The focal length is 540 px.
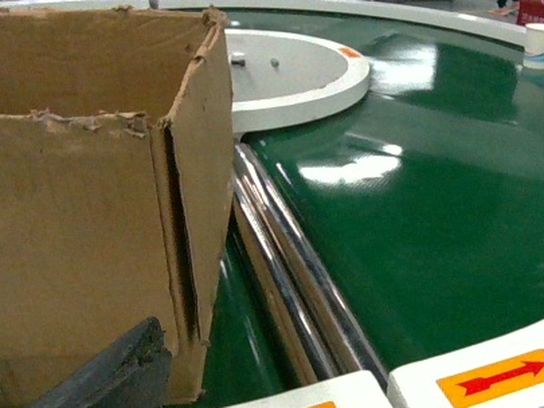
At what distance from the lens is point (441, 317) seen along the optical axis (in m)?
0.435

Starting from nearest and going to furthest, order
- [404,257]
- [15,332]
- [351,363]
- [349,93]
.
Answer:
[15,332]
[351,363]
[404,257]
[349,93]

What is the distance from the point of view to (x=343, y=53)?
109.1 centimetres

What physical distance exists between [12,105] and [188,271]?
36.2 cm

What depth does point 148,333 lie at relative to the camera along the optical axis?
3.69 inches

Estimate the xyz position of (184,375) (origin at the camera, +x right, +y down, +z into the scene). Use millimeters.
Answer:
(-54, 108, 347)

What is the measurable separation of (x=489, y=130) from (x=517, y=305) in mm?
436

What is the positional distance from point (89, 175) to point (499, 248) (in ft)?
1.349

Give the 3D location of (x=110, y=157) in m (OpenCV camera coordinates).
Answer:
(-0.075, -0.022, 0.266)

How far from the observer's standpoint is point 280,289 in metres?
0.479

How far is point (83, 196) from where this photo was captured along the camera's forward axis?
0.905ft

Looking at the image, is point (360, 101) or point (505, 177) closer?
point (505, 177)

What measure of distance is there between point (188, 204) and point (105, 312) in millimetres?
77

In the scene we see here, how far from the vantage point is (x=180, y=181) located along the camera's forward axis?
28.3 cm

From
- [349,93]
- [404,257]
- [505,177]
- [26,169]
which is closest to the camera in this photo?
[26,169]

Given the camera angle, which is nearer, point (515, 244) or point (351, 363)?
point (351, 363)

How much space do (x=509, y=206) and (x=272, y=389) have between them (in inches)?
15.00

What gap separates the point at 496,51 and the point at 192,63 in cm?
107.0

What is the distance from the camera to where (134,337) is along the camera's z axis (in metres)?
0.092

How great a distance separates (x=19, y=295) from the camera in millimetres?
306

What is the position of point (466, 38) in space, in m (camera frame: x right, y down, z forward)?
(0.505, -0.433, 1.356)

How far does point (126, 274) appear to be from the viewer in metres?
0.298

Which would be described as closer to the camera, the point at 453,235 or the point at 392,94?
the point at 453,235
